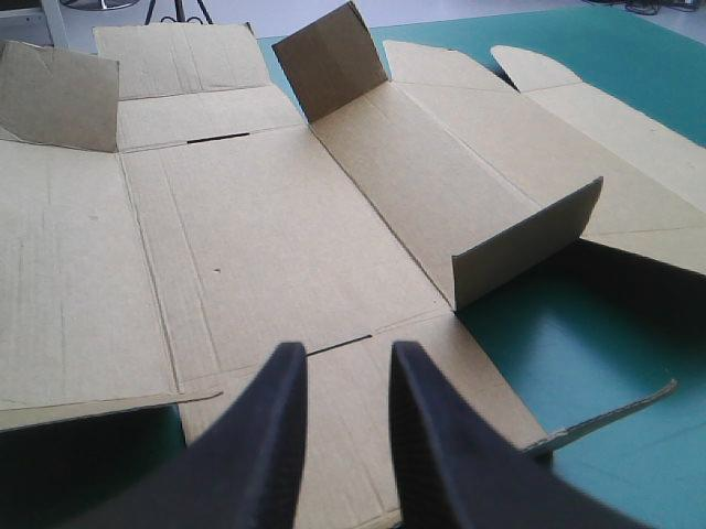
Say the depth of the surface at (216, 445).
77 millimetres.
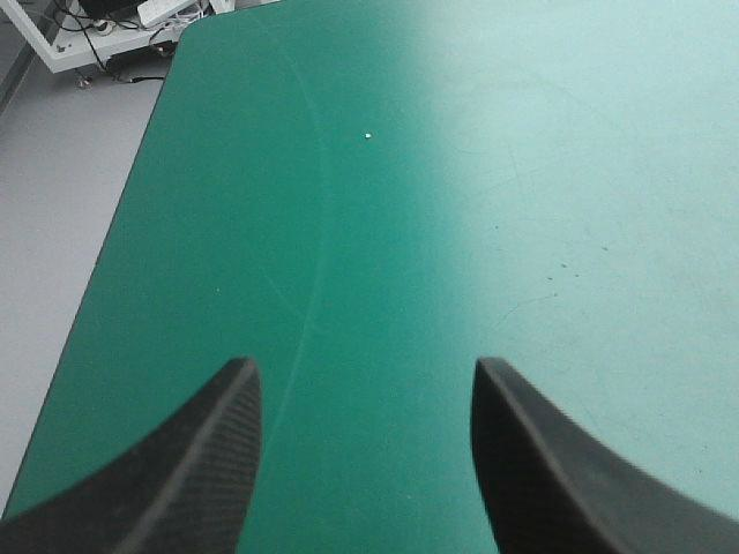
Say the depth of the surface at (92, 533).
61 millimetres.
